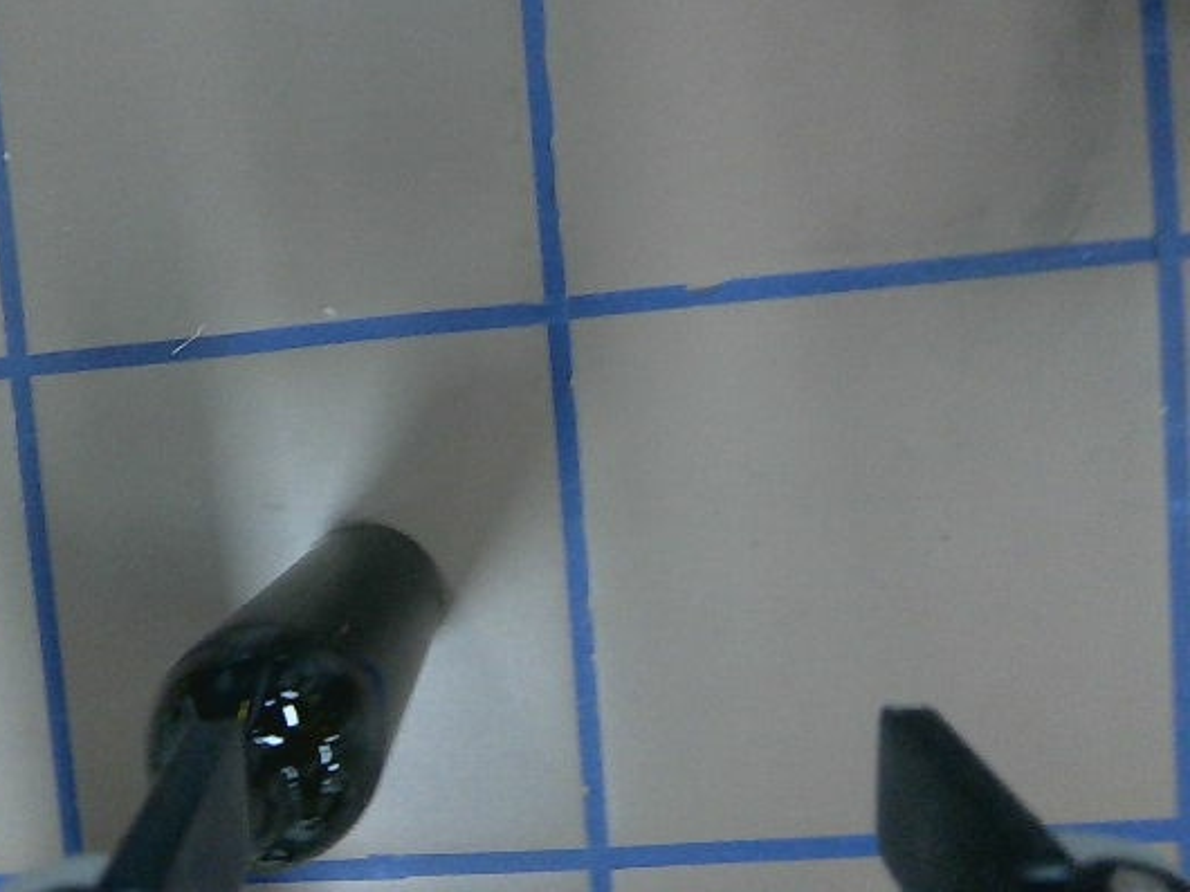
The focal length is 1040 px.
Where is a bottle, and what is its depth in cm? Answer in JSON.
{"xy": [315, 666], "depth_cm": 31.4}
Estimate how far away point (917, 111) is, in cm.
42.0
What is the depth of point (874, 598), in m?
0.435
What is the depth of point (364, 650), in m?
0.340
